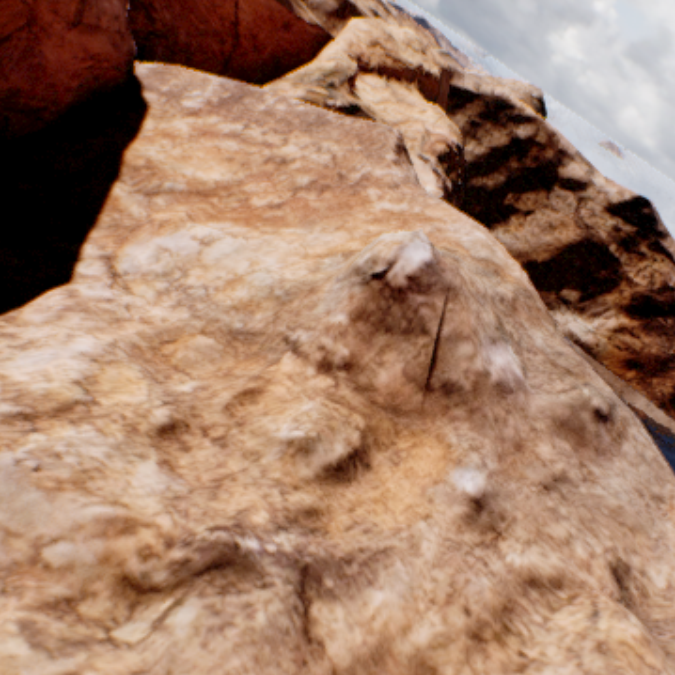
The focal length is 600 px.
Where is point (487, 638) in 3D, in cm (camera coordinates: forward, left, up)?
(869, -235, -473)

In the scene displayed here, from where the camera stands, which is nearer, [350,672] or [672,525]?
[350,672]

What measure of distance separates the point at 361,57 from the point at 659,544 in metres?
30.6

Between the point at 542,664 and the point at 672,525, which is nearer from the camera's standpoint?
the point at 542,664

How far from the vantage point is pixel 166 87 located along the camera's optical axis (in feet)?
73.3

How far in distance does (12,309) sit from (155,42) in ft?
72.0

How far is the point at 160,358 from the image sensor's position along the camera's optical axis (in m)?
13.0

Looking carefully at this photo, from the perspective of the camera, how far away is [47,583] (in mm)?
8144

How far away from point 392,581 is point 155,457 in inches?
173

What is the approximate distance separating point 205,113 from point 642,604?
62.8 feet

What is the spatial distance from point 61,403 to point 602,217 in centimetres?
3908

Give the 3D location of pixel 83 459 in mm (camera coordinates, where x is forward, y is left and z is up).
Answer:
(9678, 3769, -1919)

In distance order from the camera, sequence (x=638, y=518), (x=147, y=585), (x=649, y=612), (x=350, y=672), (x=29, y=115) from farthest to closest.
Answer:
(x=29, y=115) → (x=638, y=518) → (x=649, y=612) → (x=147, y=585) → (x=350, y=672)

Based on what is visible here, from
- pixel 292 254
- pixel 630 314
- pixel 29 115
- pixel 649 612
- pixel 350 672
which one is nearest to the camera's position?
pixel 350 672

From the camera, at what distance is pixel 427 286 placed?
12.8 meters

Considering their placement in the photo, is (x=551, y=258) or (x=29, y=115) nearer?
(x=29, y=115)

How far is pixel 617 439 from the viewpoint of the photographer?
42.8ft

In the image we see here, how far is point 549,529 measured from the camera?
10648mm

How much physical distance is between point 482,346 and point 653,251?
111 ft

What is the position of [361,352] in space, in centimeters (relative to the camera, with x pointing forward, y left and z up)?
(1259, -57, -36)

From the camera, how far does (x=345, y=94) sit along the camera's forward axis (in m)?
30.8

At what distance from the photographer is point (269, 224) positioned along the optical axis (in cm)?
1750

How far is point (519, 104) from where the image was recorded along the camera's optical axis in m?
43.7
